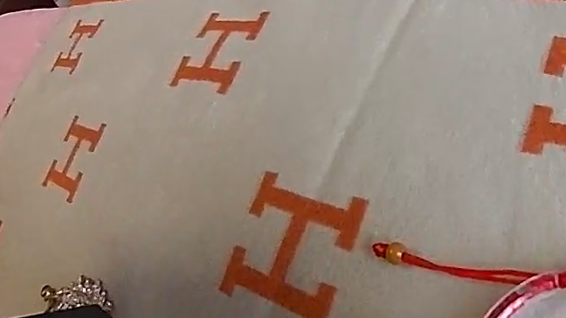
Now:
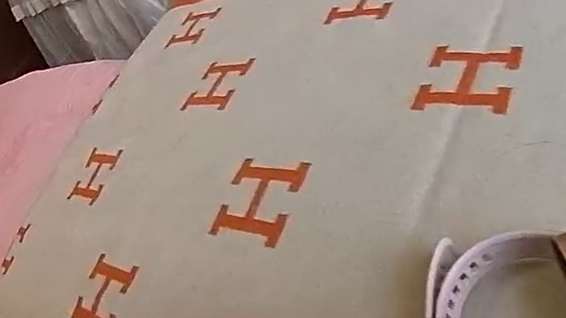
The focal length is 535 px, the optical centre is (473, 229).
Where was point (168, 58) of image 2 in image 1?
[48, 89]
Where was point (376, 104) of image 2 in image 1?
[188, 265]
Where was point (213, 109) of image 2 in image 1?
[63, 198]
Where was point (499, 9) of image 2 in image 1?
[356, 107]
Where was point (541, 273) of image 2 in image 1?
out of view
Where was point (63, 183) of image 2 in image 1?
out of view
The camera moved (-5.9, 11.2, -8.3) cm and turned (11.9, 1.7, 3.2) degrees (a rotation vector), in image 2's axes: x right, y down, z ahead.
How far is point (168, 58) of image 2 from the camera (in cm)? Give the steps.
Match in image 1: (48, 89)
Lens distortion: too large to triangulate
Depth by eye ≈ 35.1 cm
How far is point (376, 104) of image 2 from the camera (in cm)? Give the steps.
Match in image 1: (188, 265)
Lens distortion: too large to triangulate
Depth by eye ≈ 24.4 cm
